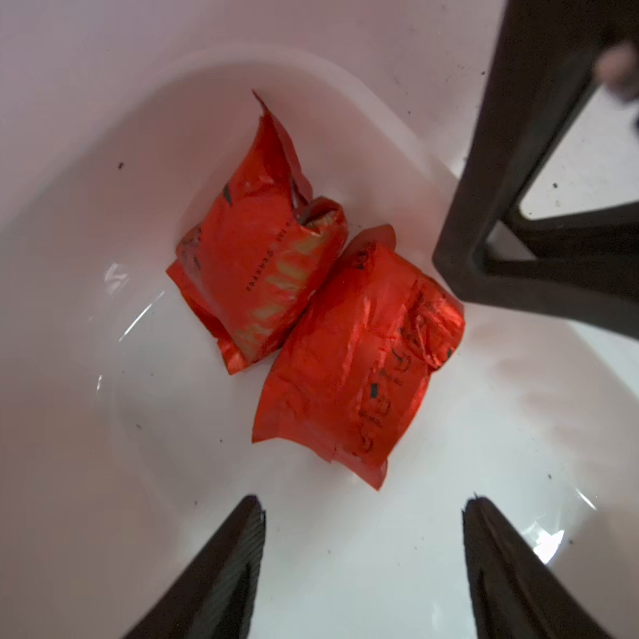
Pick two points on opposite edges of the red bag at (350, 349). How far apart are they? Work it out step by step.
Physical size: about 4.5 cm
Opposite edges: (300, 321), (425, 390)
Size in the image = sqrt((425 - 300)^2 + (390 - 321)^2) = 143 px
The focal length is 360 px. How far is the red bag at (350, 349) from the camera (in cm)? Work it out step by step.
Depth = focal length * physical size / size in the image = 360 * 4.5 / 143 = 11.3 cm
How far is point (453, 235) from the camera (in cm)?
8.1
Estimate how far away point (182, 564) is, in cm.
14.7
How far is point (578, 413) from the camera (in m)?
0.14
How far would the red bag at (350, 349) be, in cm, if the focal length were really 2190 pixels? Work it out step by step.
Depth = focal length * physical size / size in the image = 2190 * 4.5 / 143 = 68.9 cm
